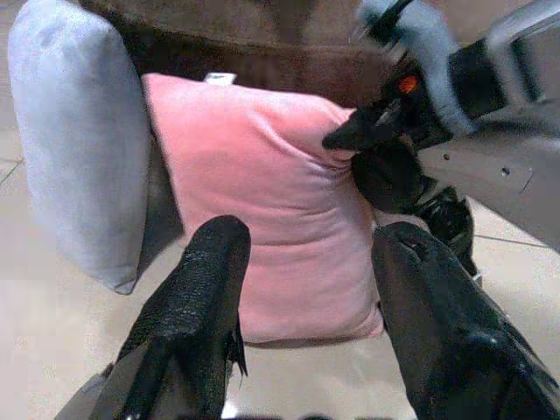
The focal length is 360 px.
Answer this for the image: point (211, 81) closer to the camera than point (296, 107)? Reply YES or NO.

NO

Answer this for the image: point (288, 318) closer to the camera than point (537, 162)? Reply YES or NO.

NO

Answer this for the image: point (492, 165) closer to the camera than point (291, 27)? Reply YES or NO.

YES

